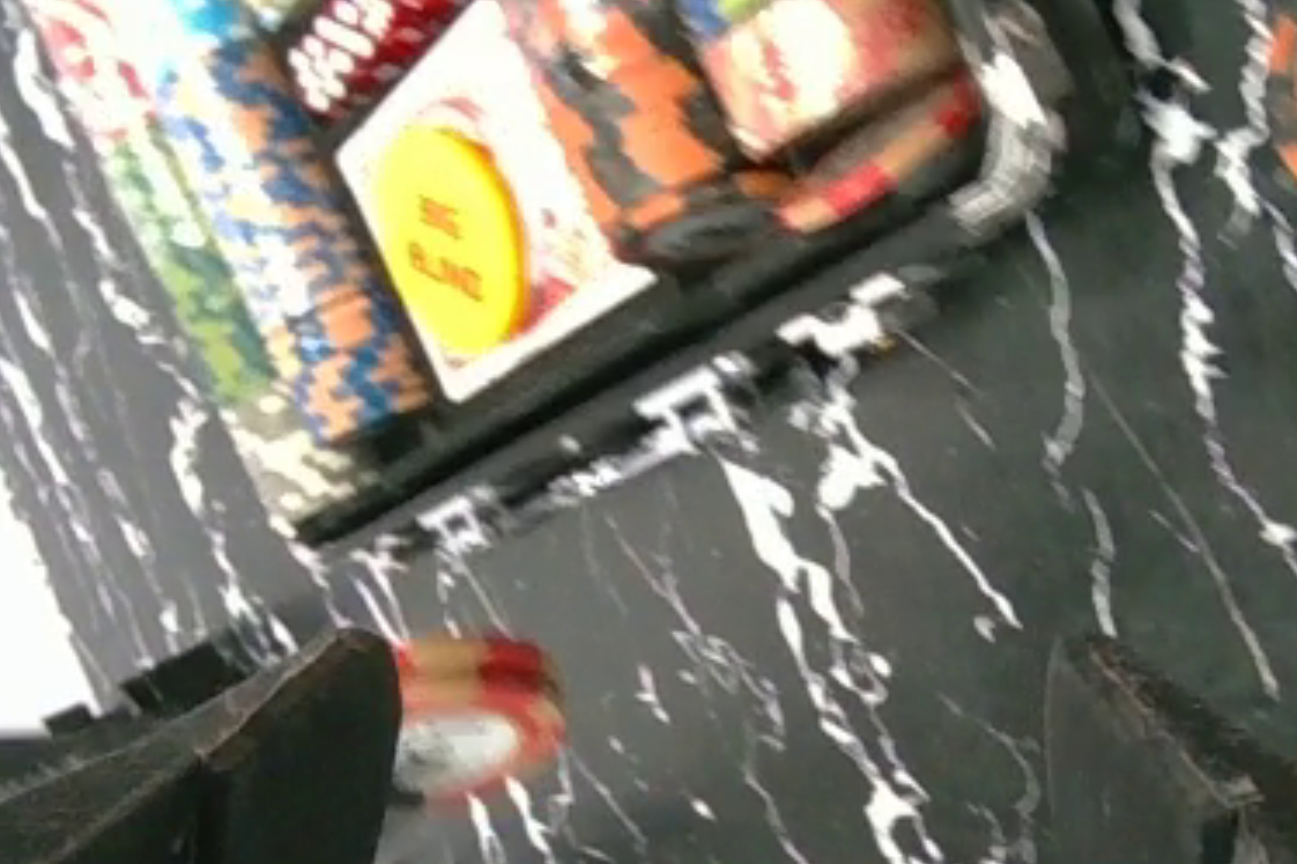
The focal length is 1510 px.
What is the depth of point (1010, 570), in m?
0.29
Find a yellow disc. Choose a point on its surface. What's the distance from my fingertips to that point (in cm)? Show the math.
Where the fingertips would meet: at (710, 666), depth ≈ 14.9 cm
Yellow disc: at (456, 244), depth ≈ 31.5 cm
Ahead = object depth − fingertip depth = 31.5 − 14.9 = 16.6 cm
Right of the fingertips ≈ -6.2 cm
Down from the fingertips ≈ -6.8 cm
Straight-line distance = √(ahead² + right² + down²) = √(16.6² + (-6.2)² + (-6.8)²) = 19.0 cm
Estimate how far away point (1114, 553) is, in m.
0.28
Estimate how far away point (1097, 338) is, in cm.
26.0
